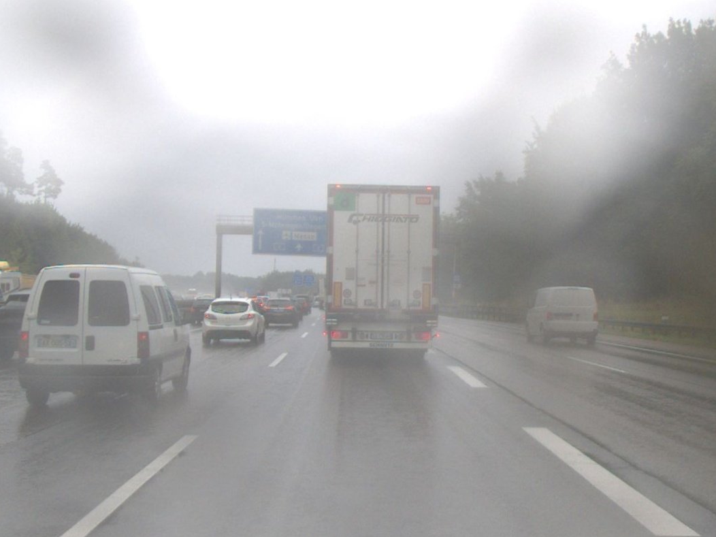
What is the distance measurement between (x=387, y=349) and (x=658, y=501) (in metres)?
16.9

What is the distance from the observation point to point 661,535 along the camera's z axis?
23.7 feet

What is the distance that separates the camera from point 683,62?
253ft

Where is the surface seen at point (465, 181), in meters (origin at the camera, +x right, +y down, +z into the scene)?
(2.46, -1.91, 25.19)

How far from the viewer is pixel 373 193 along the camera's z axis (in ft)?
83.0

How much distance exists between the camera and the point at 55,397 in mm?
14276

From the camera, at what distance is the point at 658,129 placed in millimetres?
67978

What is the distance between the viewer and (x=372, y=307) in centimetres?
2513

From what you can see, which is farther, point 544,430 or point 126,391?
point 126,391

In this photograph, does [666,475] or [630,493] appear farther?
[666,475]

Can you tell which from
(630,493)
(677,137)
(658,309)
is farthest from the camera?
(677,137)

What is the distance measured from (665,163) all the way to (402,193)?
49.2 m

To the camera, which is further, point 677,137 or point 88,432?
point 677,137

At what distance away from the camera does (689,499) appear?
8.31 metres

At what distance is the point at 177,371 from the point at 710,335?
3317cm

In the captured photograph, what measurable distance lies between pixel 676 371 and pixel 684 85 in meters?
58.2

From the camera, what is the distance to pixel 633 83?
77583 millimetres

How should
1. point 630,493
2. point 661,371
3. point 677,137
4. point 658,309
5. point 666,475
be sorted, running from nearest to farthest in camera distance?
point 630,493 < point 666,475 < point 661,371 < point 658,309 < point 677,137

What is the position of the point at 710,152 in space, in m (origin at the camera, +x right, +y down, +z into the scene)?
(18.27, -5.71, 56.69)

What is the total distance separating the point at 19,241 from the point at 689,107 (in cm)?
5868

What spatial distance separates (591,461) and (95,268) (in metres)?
7.28

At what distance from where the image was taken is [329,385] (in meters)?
25.0

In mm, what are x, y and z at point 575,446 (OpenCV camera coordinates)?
(2295, 1787, 11495)
